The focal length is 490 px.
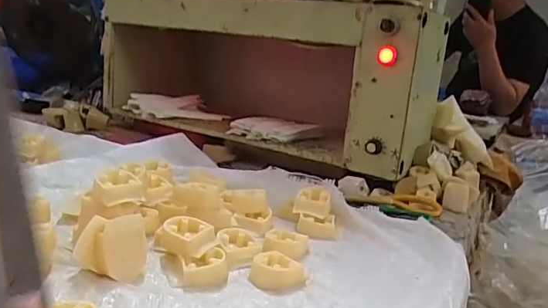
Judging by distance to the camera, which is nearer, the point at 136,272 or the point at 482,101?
the point at 136,272

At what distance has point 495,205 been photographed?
1.108m

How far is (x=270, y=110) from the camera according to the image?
1.417 meters

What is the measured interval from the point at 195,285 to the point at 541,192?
1.105 metres

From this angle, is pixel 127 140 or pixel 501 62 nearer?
pixel 127 140

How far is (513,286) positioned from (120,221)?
953mm

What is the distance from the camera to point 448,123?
3.182ft

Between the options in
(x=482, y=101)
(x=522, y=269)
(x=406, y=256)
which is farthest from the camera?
(x=482, y=101)

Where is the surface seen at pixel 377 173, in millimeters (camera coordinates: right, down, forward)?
(176, 33, 827)

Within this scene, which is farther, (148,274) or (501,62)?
(501,62)

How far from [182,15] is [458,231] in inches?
25.66

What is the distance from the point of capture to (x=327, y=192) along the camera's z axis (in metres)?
0.700

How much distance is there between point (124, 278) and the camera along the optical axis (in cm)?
48.6

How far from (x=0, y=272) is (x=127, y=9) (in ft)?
3.354

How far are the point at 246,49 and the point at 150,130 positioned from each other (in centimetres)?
29.0

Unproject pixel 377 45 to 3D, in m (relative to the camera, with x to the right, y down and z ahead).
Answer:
(0.171, -0.179, 0.799)

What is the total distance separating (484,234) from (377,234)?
35.3 centimetres

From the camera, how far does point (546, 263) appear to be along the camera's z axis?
3.665ft

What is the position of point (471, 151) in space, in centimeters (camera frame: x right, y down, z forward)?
(41.7, -0.5, 102.3)

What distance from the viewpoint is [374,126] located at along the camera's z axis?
2.660 ft

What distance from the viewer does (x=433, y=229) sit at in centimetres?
68.6

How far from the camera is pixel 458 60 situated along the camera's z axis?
2539mm

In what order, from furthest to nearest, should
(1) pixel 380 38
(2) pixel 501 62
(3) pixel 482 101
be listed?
(2) pixel 501 62 → (3) pixel 482 101 → (1) pixel 380 38
